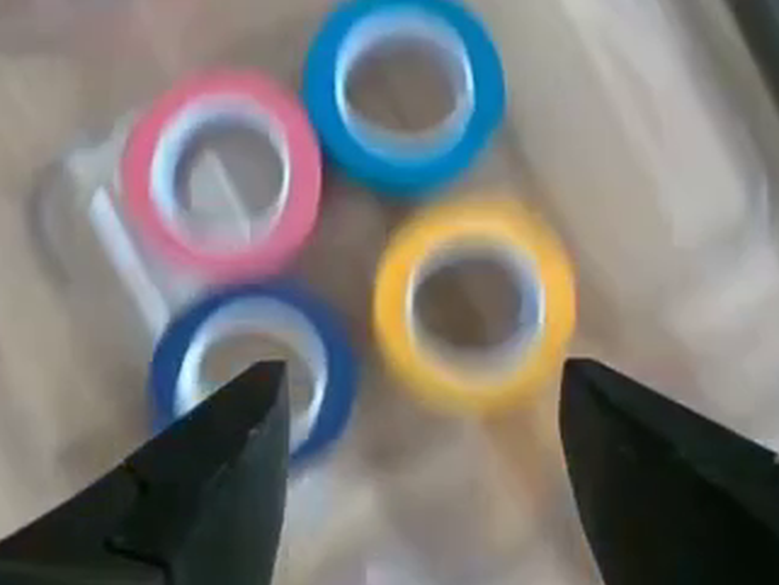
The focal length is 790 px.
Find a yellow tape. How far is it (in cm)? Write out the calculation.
Position in the image: (462, 387)
Edge pixels: (474, 202), (474, 411)
Apparent size = 411 - 202 = 209 px
Real size ~ 6.3 cm
Depth = focal length * real size / apparent size = 790 * 6.3 / 209 = 23.8 cm
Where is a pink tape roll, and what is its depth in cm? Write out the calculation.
Position in the image: (219, 98)
Edge pixels: (222, 71), (222, 280)
Apparent size = 280 - 71 = 209 px
Real size ~ 6.4 cm
Depth = focal length * real size / apparent size = 790 * 6.4 / 209 = 24.2 cm
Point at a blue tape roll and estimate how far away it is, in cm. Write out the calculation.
Position in the image: (404, 166)
Edge pixels: (316, 36), (490, 138)
Apparent size = sqrt((490 - 316)**2 + (138 - 36)**2) = 202 px
Real size ~ 6.1 cm
Depth = focal length * real size / apparent size = 790 * 6.1 / 202 = 23.9 cm
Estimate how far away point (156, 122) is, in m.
0.241
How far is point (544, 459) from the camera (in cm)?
26.7
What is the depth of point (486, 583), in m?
0.265
